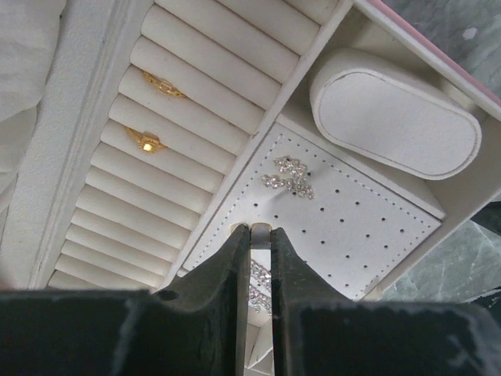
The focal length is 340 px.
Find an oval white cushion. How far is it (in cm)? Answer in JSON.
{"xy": [387, 117], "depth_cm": 13.2}
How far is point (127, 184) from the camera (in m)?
0.170
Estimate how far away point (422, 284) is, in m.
0.302
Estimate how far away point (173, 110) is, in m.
0.150
